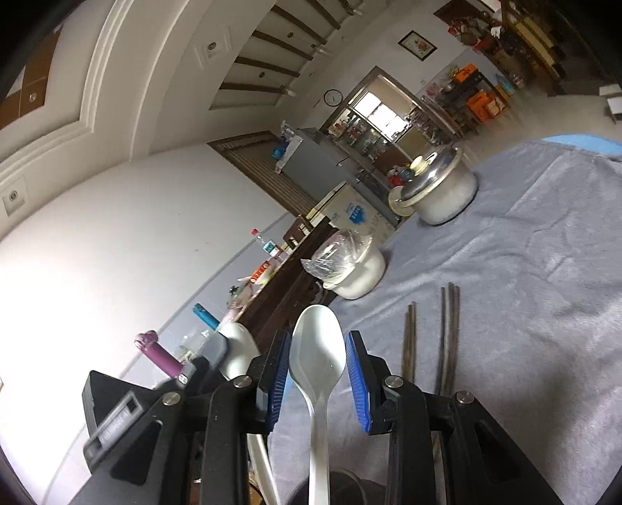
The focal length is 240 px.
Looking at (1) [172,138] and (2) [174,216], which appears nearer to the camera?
(2) [174,216]

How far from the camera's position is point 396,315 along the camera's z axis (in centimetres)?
41.0

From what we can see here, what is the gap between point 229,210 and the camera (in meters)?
2.234

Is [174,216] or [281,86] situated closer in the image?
[174,216]

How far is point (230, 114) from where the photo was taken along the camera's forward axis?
2.657m

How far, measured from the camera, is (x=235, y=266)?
192.9 cm

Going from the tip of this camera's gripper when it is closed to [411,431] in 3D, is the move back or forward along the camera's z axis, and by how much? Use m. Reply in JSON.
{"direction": "back", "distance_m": 0.076}

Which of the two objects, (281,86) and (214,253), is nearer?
(214,253)

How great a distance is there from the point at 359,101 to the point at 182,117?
3432mm

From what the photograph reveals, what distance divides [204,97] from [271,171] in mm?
1444

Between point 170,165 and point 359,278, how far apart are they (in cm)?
253.3

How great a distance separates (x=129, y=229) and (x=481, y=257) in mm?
2115

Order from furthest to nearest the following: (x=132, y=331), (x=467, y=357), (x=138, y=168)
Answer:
(x=138, y=168) → (x=132, y=331) → (x=467, y=357)

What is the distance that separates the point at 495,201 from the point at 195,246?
1971 millimetres

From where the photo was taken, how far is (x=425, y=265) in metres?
0.441

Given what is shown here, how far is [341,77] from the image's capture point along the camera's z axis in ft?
11.232

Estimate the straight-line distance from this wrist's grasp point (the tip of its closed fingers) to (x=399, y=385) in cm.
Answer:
6.2

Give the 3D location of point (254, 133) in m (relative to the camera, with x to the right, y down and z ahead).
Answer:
(-1.032, -2.404, 3.487)

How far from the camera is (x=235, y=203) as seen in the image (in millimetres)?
2333

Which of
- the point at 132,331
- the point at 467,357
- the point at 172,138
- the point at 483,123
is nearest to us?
the point at 467,357

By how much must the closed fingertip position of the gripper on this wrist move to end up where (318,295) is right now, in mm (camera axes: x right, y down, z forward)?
(11, 40, 710)

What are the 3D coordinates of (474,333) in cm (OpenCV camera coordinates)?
(18.6, 7.0, 22.8)

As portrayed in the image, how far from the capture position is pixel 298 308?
755mm

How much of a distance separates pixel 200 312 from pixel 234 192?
5.407ft

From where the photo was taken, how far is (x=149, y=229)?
5.181 feet

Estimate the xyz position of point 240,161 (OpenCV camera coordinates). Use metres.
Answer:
(-0.994, -1.500, 2.801)

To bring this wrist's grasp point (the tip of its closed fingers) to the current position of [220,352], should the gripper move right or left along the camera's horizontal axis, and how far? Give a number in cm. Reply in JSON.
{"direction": "left", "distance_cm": 6.0}
